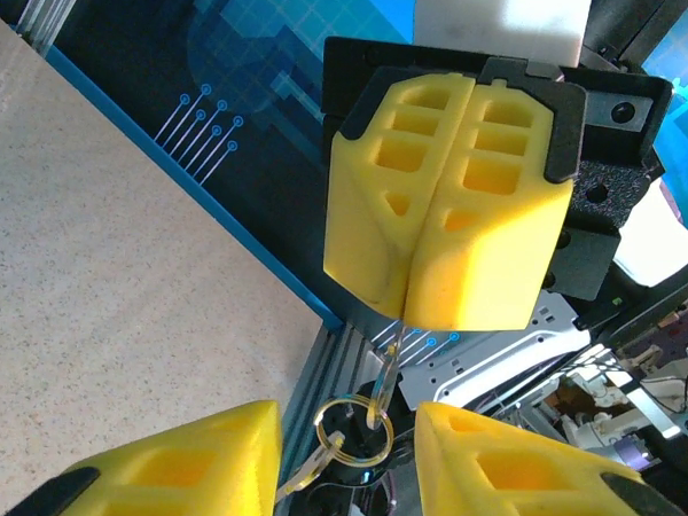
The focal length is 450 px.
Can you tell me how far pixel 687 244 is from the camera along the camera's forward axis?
14.83 inches

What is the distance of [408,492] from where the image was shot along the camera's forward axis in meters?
0.64

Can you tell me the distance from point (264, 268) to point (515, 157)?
68.8 centimetres

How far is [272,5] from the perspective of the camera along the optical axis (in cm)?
68.4

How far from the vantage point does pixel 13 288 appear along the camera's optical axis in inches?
16.18

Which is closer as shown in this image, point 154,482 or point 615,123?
point 154,482

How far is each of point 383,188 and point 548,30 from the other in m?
0.09

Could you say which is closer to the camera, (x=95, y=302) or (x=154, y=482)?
(x=154, y=482)

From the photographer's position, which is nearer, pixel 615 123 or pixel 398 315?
pixel 398 315

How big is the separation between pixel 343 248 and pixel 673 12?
0.648 feet

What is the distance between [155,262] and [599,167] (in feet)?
1.79

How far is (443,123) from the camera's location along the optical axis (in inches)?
3.88

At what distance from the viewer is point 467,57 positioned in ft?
0.42

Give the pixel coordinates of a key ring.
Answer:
(353, 434)

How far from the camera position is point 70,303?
0.44m

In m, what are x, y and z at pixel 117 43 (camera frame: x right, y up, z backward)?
(-0.383, 0.364, -0.747)

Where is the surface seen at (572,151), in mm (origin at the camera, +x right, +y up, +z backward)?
(46, 21, -90)

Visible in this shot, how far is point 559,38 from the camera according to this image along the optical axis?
0.440 feet
